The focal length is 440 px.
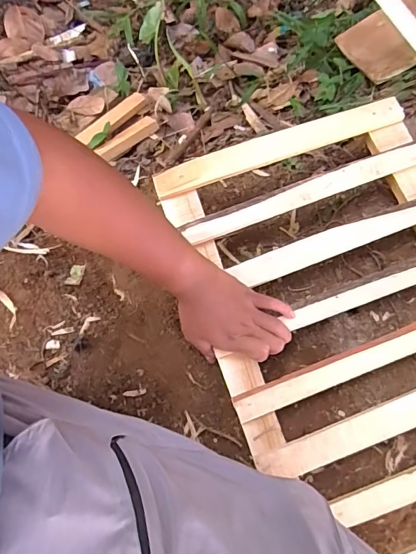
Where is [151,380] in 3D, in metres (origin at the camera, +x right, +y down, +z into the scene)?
(-0.082, 0.150, 0.638)

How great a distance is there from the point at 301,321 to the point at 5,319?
1.462 feet

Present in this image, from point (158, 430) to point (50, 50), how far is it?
3.383ft

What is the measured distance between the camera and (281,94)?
92.1 centimetres

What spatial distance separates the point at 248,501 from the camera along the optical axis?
1.175 feet

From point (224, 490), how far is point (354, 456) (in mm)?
312

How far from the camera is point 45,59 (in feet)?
3.528

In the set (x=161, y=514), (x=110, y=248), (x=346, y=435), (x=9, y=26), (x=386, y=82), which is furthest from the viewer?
(x=9, y=26)

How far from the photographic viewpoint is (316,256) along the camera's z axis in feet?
2.041

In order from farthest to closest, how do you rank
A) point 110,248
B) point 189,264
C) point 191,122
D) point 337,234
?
point 191,122 > point 337,234 > point 189,264 > point 110,248

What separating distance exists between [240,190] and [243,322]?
0.294 metres

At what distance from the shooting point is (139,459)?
364 mm

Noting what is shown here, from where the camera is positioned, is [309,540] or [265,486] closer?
[309,540]

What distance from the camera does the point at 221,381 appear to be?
2.052 ft

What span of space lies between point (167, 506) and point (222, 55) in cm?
97.0

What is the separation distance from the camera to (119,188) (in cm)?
40.5

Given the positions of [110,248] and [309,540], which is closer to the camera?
[309,540]

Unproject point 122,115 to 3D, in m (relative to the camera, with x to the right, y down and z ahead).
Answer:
(-0.186, -0.353, 0.944)

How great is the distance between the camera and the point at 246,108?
917 millimetres

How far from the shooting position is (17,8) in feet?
3.609

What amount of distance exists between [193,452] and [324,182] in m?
0.420

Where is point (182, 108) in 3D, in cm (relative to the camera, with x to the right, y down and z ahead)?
(-5.6, -37.4, 96.1)

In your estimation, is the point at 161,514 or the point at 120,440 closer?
the point at 161,514
